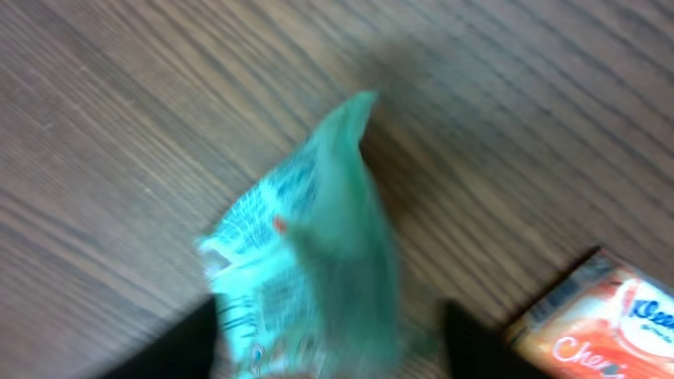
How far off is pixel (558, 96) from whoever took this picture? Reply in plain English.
Pixel (558, 96) sits about 14.3 cm away.
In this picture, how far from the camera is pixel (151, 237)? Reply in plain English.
Pixel (151, 237) sits about 18.8 cm away.
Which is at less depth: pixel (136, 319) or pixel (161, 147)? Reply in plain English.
Pixel (161, 147) is closest.
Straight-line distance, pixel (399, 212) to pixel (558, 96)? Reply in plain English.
They're about 8.4 cm apart.
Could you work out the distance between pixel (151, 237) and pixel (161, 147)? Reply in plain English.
Looks like 5.2 cm.
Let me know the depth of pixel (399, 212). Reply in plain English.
Roughly 16.5 cm from the viewpoint.
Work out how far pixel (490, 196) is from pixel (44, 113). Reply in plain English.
Just about 22.9 cm.
